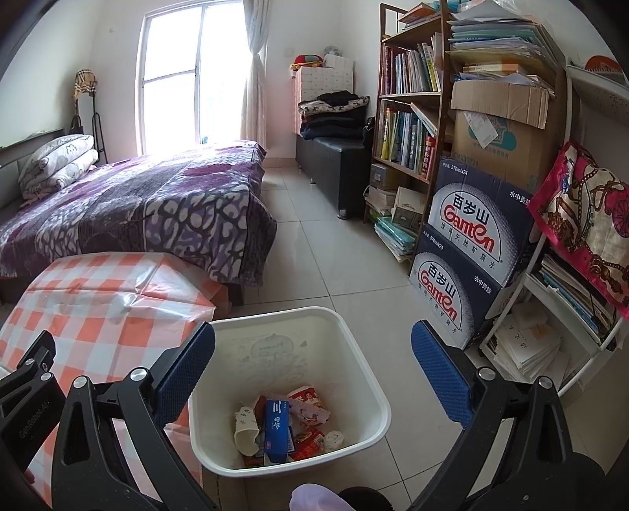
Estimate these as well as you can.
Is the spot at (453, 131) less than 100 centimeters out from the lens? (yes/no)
yes

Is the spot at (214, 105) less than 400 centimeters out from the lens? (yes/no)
yes

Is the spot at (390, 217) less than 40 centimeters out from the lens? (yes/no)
no

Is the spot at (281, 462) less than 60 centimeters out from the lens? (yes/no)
yes

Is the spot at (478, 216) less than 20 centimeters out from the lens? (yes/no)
no

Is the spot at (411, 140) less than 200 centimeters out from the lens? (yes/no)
yes

